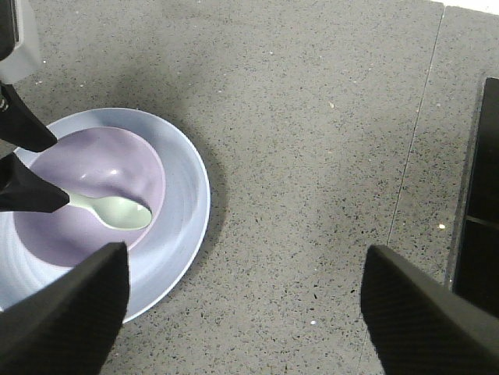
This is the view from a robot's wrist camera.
sideways offset of the plate at pixel x=160, y=259 from fingertips (cm; count right as positive): -8
the plate at pixel x=160, y=259 forward offset from the gripper tips along the tool axis (cm): 21
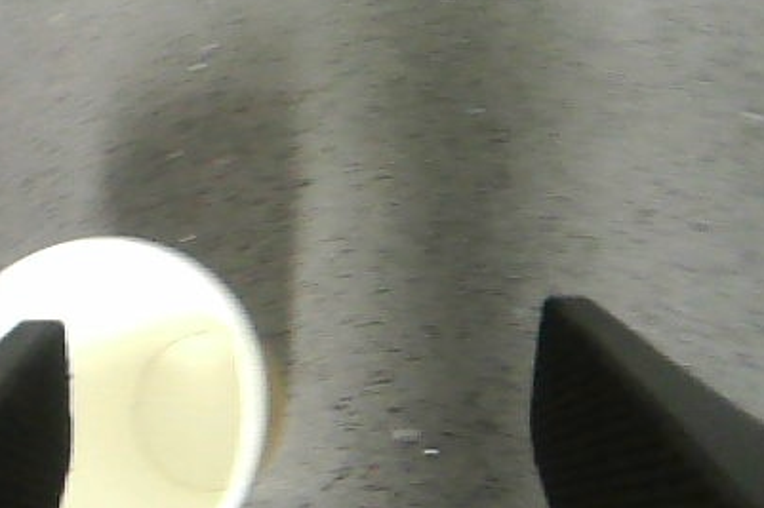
sideways offset of the paper cup at pixel x=168, y=390 from fingertips (cm; positive means right): -5
the paper cup at pixel x=168, y=390 forward offset from the gripper tips along the tool axis (cm): 21
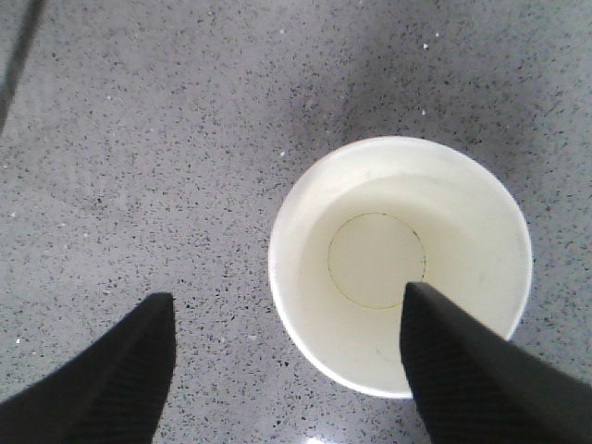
sideways offset of the paper cup at pixel x=338, y=270 from fingertips (cm; positive means right): 3
the paper cup at pixel x=338, y=270 forward offset from the gripper tips along the tool axis (cm): 15
